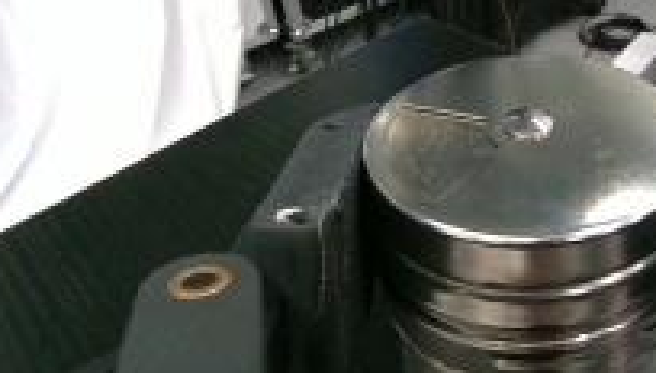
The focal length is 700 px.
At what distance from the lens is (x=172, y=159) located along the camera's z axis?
0.241m

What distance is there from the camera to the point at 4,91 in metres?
1.638

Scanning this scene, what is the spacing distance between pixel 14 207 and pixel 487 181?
176.9cm

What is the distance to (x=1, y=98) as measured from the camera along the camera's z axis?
164.3 centimetres

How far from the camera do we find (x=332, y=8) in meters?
1.993

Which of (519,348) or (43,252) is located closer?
(519,348)

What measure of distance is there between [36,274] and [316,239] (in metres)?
0.158

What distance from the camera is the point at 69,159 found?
172.3cm

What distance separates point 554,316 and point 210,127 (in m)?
0.196

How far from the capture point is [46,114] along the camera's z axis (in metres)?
1.695

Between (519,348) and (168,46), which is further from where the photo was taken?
(168,46)

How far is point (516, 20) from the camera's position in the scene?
1.869 meters

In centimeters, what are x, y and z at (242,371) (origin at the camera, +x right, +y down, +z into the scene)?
(-0.6, 1.5, 6.0)

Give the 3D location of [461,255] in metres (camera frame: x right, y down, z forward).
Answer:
(0.013, 0.007, 0.069)

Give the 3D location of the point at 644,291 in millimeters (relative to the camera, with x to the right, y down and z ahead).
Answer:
(33, 11, 70)

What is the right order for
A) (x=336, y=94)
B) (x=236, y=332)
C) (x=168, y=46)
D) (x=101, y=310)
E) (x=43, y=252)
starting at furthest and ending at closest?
(x=168, y=46), (x=336, y=94), (x=43, y=252), (x=101, y=310), (x=236, y=332)

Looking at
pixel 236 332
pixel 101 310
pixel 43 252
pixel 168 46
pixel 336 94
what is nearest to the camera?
pixel 236 332

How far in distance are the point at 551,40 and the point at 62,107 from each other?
129.0 centimetres

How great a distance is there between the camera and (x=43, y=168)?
1.723 metres

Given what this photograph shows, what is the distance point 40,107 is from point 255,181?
1591 mm

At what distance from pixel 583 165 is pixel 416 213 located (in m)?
0.020

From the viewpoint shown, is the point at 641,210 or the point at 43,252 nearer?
the point at 641,210

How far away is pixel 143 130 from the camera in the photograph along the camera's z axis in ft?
5.609
